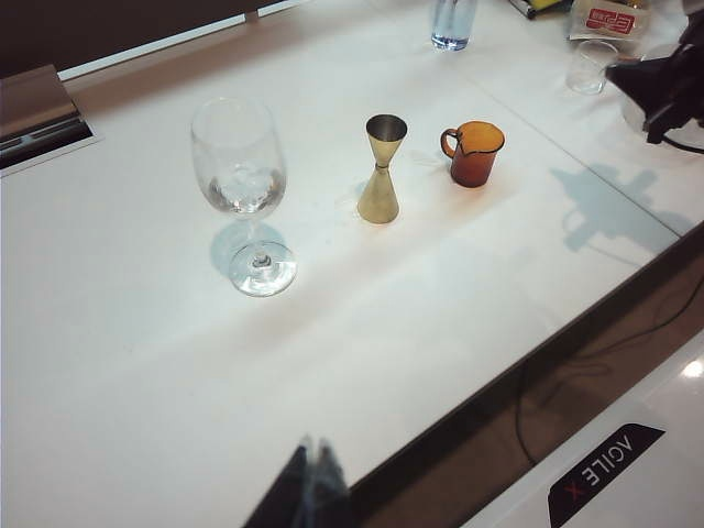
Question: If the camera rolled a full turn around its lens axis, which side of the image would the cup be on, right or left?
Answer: Right.

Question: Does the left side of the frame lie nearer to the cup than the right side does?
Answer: No.

